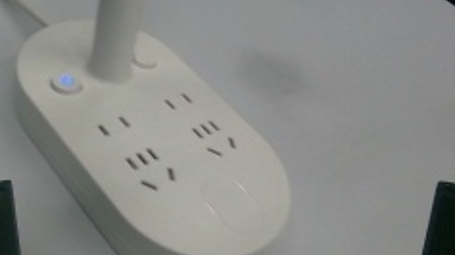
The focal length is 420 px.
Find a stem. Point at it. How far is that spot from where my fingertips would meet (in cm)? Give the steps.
Where the fingertips would meet: pixel (220, 190), depth ≈ 11.2 cm
Stem: pixel (118, 2), depth ≈ 19.4 cm
Forward = object depth - fingertip depth = 19.4 - 11.2 = 8.2 cm
Right of the fingertips ≈ -4.0 cm
Down from the fingertips ≈ -8.3 cm
Straight-line distance = √(forward² + right² + down²) = √(8.2² + (-4.0)² + (-8.3)²) = 12.3 cm
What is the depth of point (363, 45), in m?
0.406
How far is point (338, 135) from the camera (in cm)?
30.5
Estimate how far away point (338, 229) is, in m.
0.247
